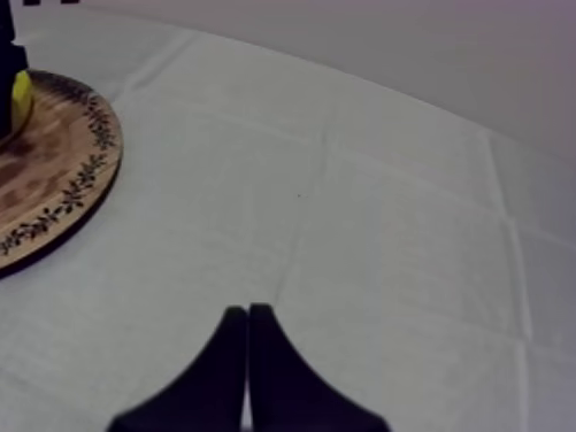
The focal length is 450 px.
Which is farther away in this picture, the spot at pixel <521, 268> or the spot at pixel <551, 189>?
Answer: The spot at pixel <551, 189>.
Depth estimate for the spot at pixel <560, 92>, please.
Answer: 564 mm.
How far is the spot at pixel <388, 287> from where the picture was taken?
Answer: 355 mm.
